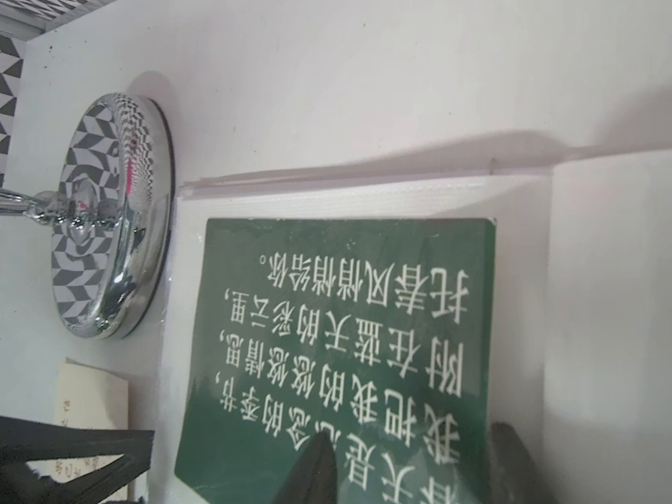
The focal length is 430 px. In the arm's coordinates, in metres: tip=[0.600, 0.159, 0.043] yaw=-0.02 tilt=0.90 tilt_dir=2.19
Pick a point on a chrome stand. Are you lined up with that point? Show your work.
Chrome stand: at (112, 219)
Going straight down, the gripper lands at: (442, 423)
Gap right in the image ≈ -0.214 m
Gap up in the image ≈ 0.072 m
Image right, in the arm's axes = (cos(yaw), sin(yaw)) = (cos(-0.02), sin(-0.02)) = (1.000, -0.020)
Image up, in the arm's axes = (-sin(yaw), cos(yaw)) = (0.020, 1.000)
Move = gap right × image right + gap up × image up = -0.214 × (1.000, -0.020) + 0.072 × (0.020, 1.000) = (-0.213, 0.076) m
New position = tip + move = (0.600, 0.159) + (-0.213, 0.076) = (0.387, 0.235) m
Length of the move = √((-0.213)² + 0.076²) = 0.226 m
Lined up (within 0.02 m)? 0.226 ≥ 0.02, so no
